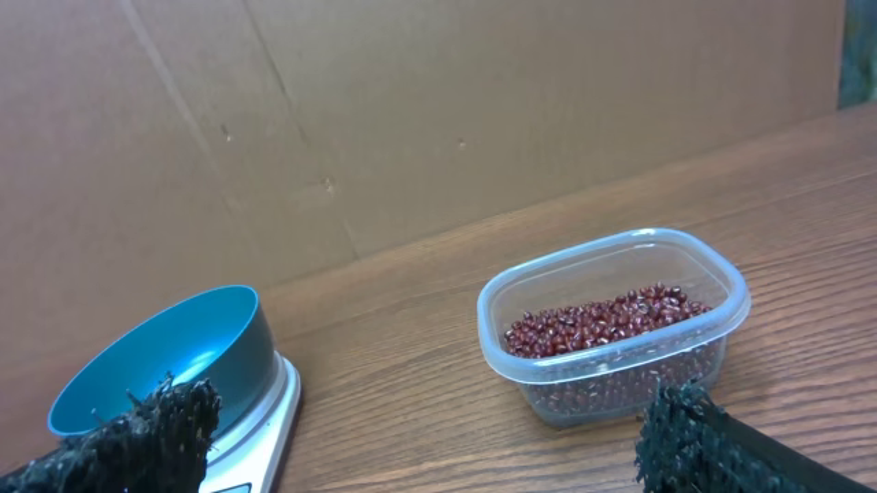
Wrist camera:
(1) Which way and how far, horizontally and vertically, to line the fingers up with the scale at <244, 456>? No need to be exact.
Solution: Move 15 centimeters left and 22 centimeters down.
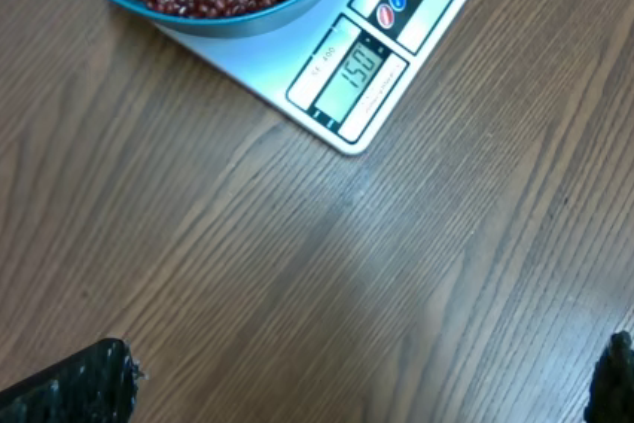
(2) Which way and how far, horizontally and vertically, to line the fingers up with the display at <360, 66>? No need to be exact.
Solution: Move 1 centimeter left and 1 centimeter up.
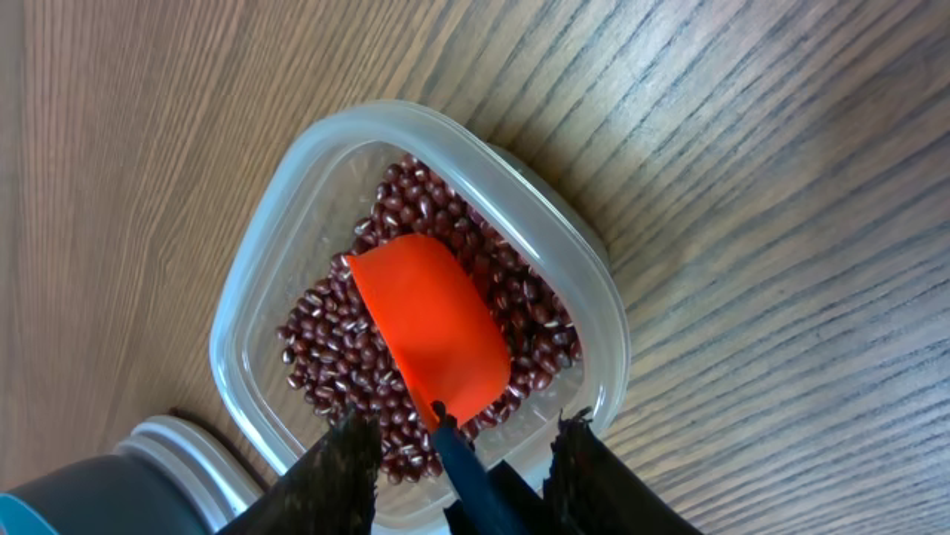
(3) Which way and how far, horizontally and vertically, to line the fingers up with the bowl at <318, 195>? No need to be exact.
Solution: Move 5 centimeters left and 3 centimeters up.
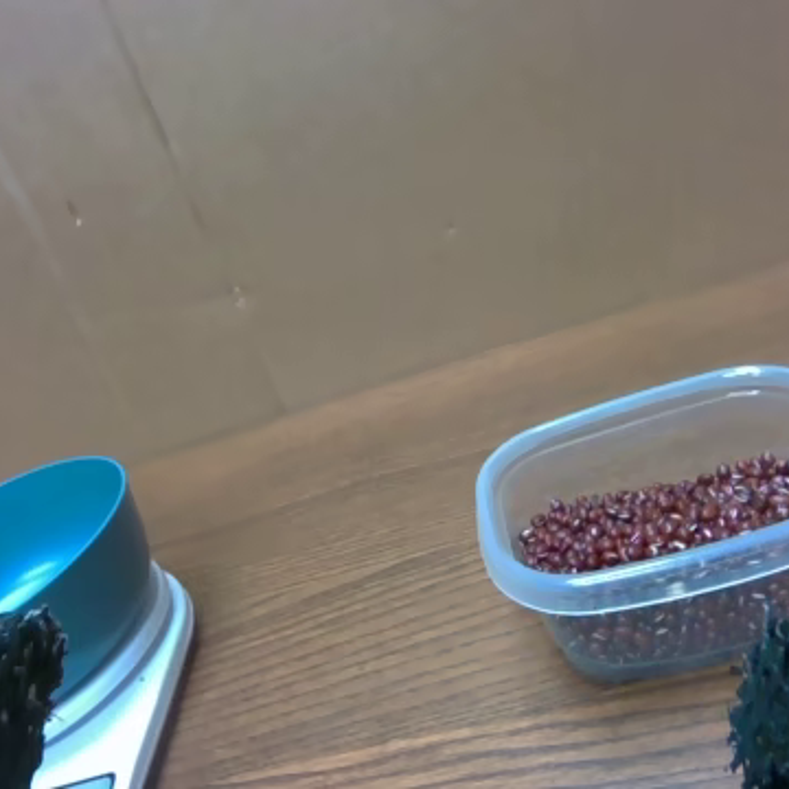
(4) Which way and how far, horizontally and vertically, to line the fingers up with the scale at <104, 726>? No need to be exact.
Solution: Move 15 centimeters left and 22 centimeters down.
